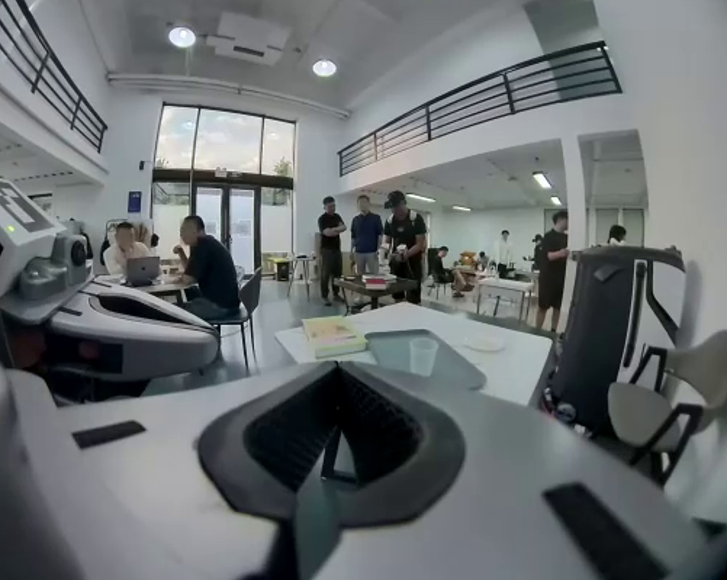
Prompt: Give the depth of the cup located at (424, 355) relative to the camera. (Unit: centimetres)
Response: 51.2

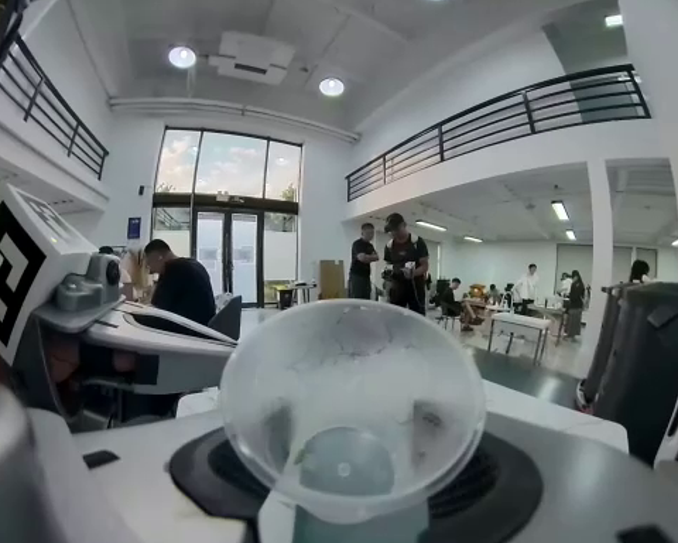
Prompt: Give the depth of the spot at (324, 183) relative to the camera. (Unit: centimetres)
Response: 574.2

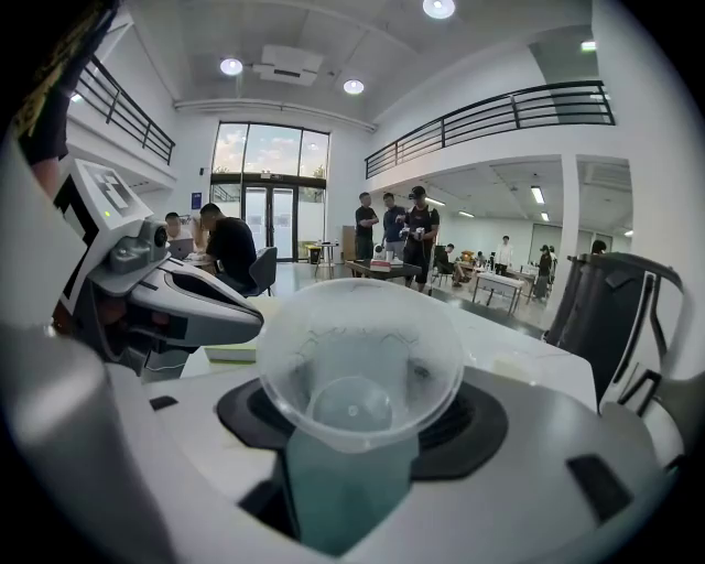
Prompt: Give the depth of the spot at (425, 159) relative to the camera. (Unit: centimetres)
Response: 299.7

